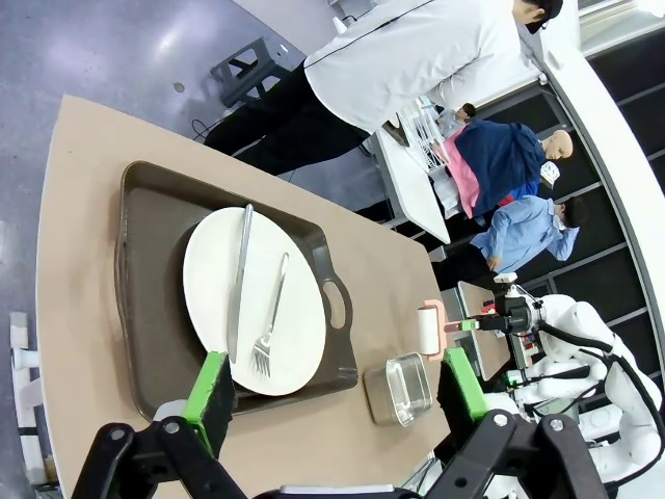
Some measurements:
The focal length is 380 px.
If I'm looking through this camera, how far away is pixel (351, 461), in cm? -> roughly 53.9cm
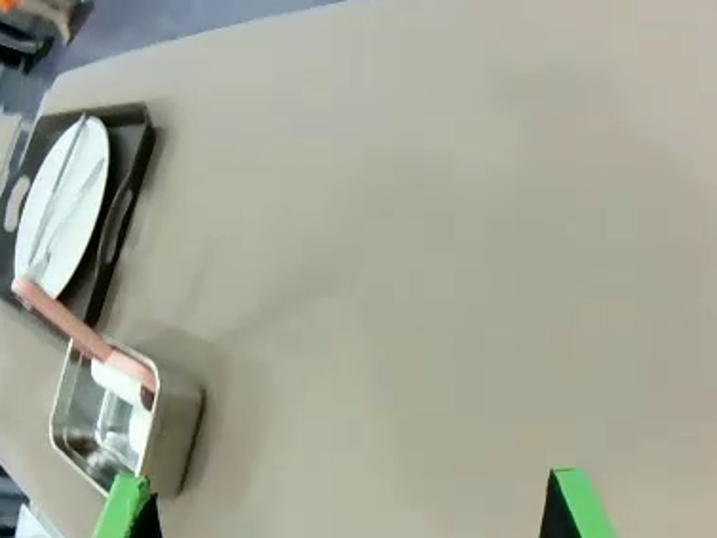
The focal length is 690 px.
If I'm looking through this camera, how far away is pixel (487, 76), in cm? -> roughly 46.1cm
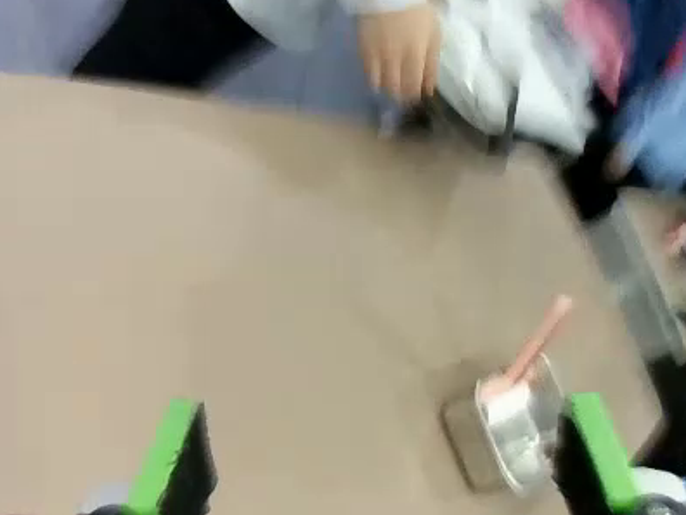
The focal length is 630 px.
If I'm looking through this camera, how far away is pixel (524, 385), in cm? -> roughly 69.7cm
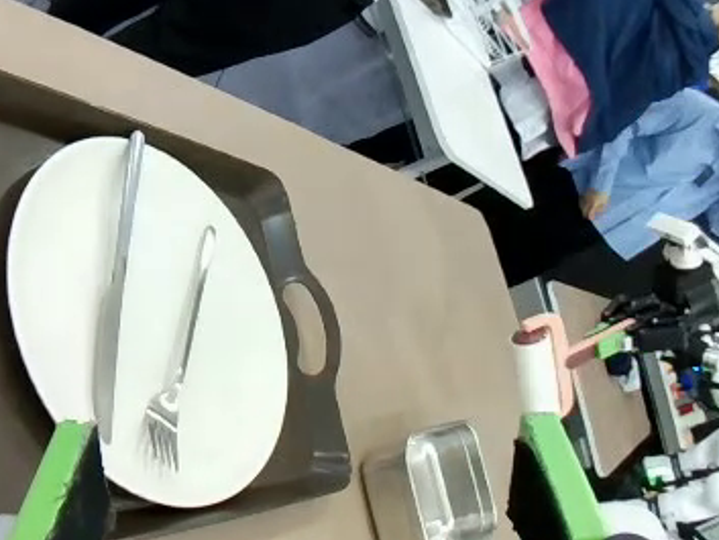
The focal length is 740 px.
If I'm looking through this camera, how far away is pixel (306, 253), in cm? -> roughly 71.4cm
